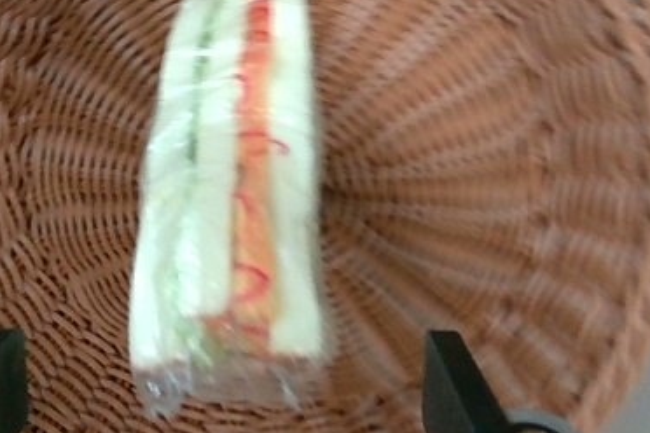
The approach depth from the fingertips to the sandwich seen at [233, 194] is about 0.028 m.
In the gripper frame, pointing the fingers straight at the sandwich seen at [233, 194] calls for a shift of 0.001 m left and 0.029 m up.
